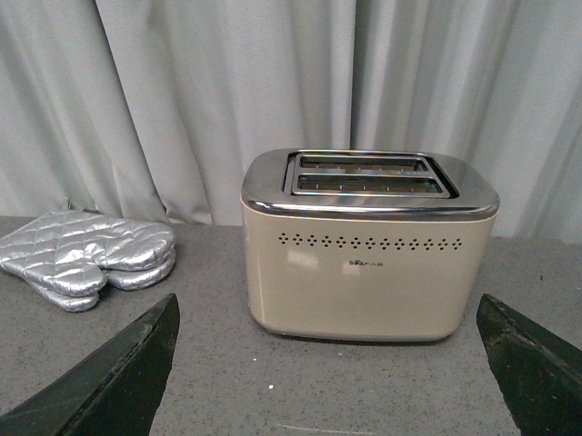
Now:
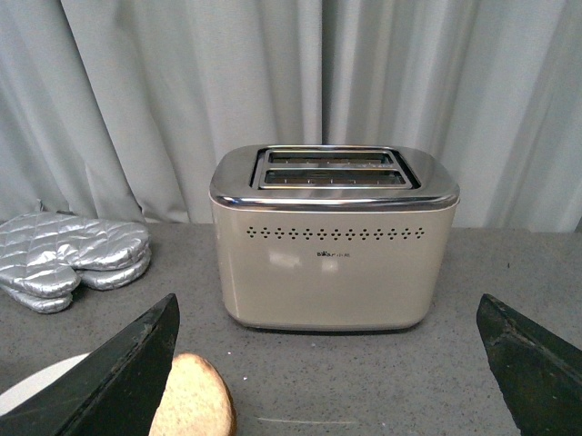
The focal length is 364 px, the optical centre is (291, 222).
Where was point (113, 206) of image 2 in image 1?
[138, 206]
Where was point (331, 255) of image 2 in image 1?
[364, 264]
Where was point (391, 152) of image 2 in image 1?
[425, 158]
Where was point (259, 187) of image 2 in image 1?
[292, 193]
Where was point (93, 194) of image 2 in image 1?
[119, 194]
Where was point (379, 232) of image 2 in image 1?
[415, 242]
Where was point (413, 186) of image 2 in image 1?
[451, 196]
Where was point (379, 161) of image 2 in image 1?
[412, 168]
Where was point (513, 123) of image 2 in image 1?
[551, 129]
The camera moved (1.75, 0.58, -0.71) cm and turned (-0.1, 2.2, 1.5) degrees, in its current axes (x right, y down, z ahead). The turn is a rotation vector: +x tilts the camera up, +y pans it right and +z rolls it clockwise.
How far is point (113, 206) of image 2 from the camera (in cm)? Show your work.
In image 1: (138, 206)
Lens distortion: small
With the camera's turn undone = (138, 206) rotated by (0.1, -2.2, -1.5) degrees = (121, 209)
Parallax in x = 121 - 113 = 8 px, too small to triangulate
Estimated depth ~ 62.3 cm
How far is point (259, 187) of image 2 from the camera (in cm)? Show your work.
In image 1: (292, 193)
Lens distortion: small
With the camera's turn undone = (292, 193) rotated by (0.1, -2.2, -1.5) degrees = (277, 193)
Parallax in x = 277 - 259 = 18 px
Pixels from centre = 277 - 291 = -14 px
Depth = (focal length * move right - pixels from centre * move ahead) / parallax = (364 * 1.75 - (-14) * (-0.71)) / 18 = (637 - 9.94) / 18 = 627.06 / 18 = 34.8 cm
